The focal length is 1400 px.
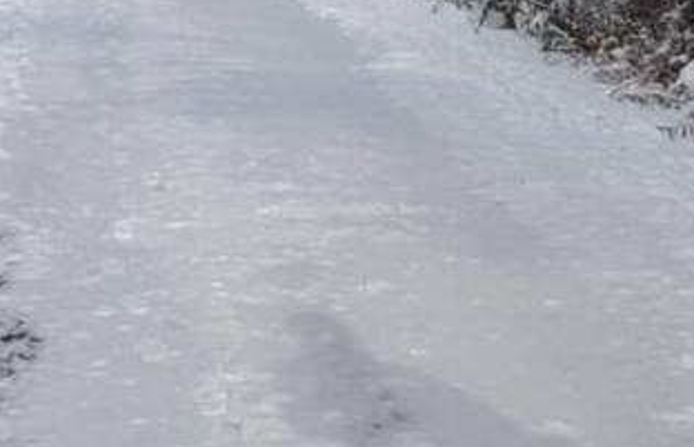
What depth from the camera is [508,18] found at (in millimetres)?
17300

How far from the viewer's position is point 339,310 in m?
6.72

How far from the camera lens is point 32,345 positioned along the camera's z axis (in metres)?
6.16

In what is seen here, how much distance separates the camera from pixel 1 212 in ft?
26.6

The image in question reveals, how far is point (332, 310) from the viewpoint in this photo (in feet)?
22.0

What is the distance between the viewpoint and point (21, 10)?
16.6m

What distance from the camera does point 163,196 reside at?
28.3 feet

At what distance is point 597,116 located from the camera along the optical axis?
467 inches

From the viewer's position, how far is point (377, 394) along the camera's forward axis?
18.8 feet
